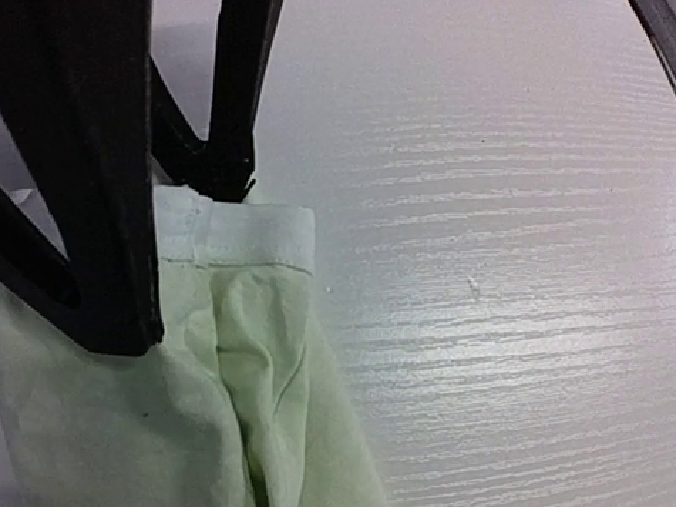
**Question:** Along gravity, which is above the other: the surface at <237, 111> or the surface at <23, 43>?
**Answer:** surface at <23, 43>

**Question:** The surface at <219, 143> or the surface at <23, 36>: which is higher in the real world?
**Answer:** surface at <23, 36>

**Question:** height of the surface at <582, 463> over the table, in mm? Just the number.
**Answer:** 0

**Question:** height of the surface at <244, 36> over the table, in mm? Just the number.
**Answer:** 45

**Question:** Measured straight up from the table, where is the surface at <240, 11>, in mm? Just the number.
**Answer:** 50

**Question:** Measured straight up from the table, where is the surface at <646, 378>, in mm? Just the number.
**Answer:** 0

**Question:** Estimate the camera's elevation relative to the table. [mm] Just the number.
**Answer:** 123

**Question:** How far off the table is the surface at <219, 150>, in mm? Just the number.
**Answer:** 20

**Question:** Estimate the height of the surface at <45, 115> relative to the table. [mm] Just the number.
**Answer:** 89

